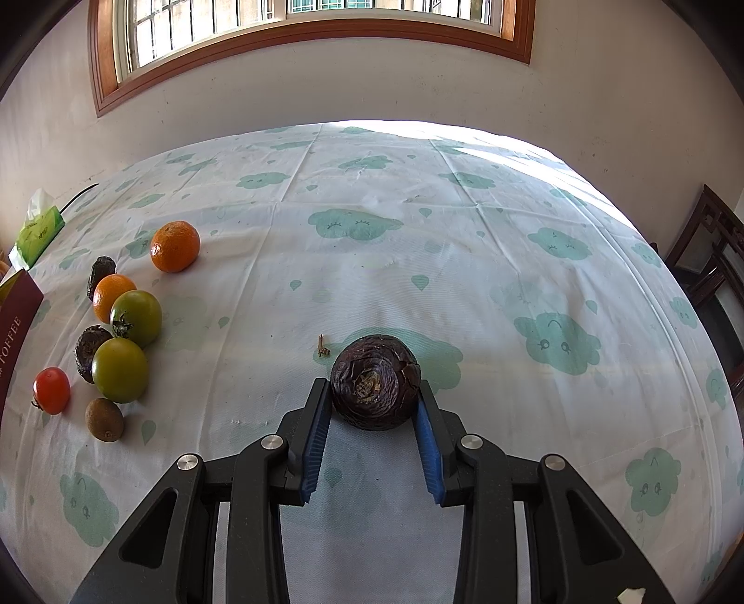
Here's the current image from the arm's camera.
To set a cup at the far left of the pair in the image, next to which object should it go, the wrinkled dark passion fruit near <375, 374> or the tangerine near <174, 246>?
The tangerine.

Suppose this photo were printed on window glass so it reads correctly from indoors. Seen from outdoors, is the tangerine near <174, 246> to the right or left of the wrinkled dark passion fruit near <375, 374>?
Right.

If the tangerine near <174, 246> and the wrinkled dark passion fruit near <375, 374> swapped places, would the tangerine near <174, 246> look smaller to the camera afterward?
No.

